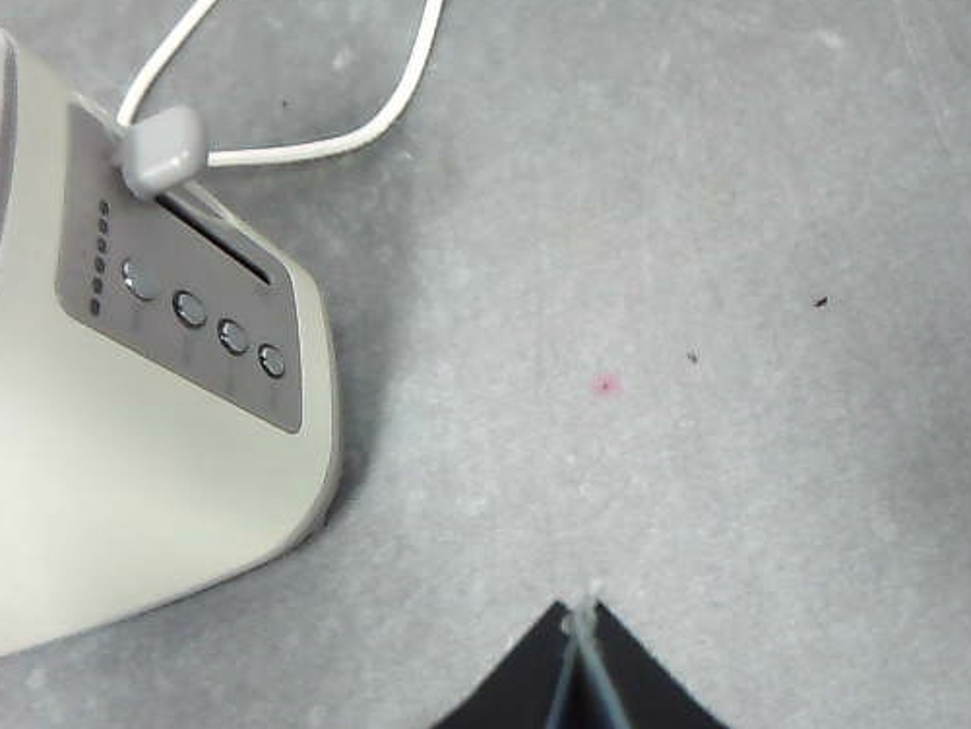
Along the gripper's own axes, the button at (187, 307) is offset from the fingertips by 14cm to the left, 1cm up and 18cm forward.
